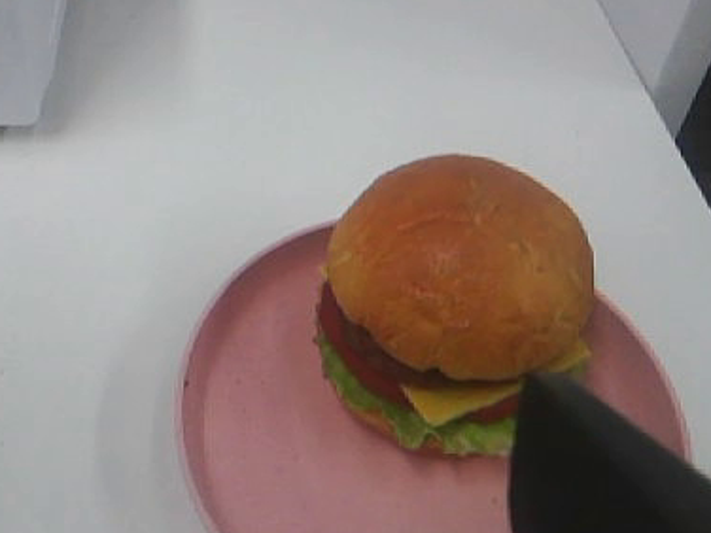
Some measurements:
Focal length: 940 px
Query: How far must the jaws travel forward to reach the level of the pink plate at (263,505)?
[A] 13.6 centimetres
[B] 20.5 centimetres
Result: B
Query: Is the pink plate at (263,505) positioned to the left or right of the gripper in this frame?
[A] right
[B] left
Result: A
